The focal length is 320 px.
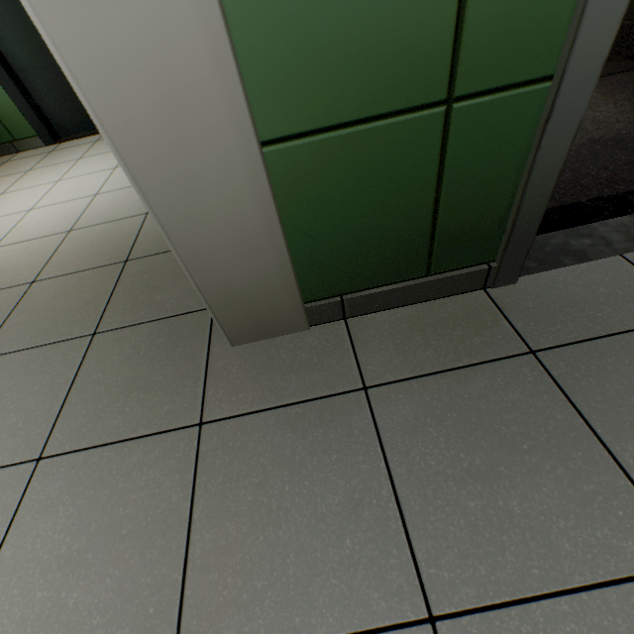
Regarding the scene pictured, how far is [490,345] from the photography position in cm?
97

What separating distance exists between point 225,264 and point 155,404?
1.72ft

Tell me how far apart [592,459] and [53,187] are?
142 inches

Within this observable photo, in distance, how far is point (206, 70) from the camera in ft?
1.88

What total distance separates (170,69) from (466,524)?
1.07m

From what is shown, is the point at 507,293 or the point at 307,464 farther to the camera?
the point at 507,293

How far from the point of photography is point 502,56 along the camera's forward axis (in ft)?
2.13

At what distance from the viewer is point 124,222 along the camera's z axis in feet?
6.38

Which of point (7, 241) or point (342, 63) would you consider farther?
point (7, 241)

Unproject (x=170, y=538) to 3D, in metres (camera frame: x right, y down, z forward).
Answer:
(-0.35, 0.53, 0.76)

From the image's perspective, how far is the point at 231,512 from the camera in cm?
77

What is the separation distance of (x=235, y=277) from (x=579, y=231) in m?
1.32

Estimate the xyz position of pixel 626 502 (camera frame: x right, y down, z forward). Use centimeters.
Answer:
(65, 39, 67)

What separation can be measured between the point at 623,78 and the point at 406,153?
269 centimetres

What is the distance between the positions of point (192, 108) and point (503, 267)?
994 mm

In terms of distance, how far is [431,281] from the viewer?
3.47 ft

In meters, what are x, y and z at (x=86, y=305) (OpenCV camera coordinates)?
(-1.04, -0.05, 1.43)

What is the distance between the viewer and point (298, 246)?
0.90 metres

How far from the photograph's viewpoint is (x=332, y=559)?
681mm

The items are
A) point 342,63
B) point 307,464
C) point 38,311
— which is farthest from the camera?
point 38,311

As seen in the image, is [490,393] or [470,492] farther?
[490,393]

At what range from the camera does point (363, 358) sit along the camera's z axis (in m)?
1.01

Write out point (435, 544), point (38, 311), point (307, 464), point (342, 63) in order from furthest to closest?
point (38, 311) > point (307, 464) > point (435, 544) > point (342, 63)
